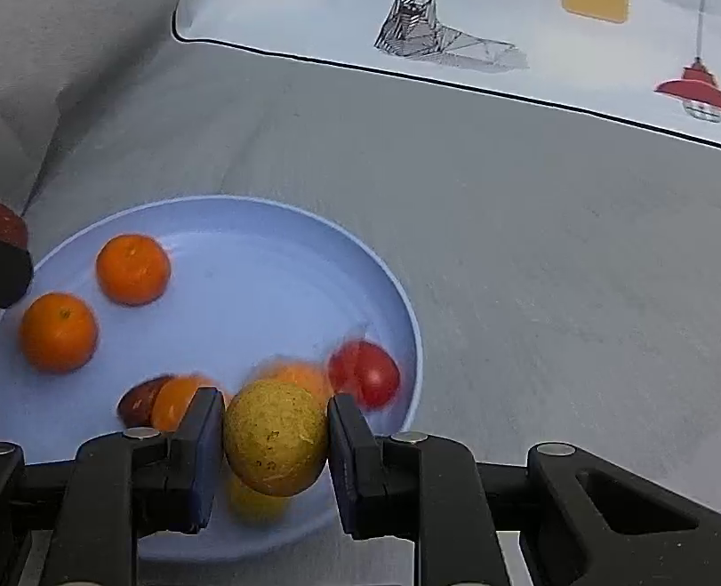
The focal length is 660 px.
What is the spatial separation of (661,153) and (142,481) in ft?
1.42

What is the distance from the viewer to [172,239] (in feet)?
1.11

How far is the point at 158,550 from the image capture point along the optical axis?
226 mm

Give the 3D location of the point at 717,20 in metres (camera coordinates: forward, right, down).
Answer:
(0.479, 0.316, -0.226)

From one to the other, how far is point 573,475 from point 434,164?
13.42 inches

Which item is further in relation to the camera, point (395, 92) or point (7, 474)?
point (395, 92)

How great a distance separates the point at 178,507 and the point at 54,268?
25.1cm

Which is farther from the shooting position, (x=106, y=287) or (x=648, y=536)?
(x=106, y=287)

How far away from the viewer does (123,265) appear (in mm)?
307

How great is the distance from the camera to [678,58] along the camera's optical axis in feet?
1.60

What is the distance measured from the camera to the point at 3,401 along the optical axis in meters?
0.26

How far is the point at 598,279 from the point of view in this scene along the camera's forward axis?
35.1 cm

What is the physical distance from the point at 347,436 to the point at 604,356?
9.32 inches

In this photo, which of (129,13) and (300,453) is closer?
(300,453)

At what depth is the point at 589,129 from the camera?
444mm

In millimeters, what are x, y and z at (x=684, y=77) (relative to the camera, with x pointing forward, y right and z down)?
(483, 273, -171)

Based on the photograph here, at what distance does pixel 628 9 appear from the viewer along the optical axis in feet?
1.63

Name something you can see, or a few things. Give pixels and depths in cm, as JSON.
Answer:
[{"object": "round yellow-green fruit", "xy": [273, 436], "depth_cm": 12.4}, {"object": "tomato", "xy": [366, 373], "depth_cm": 27.5}]
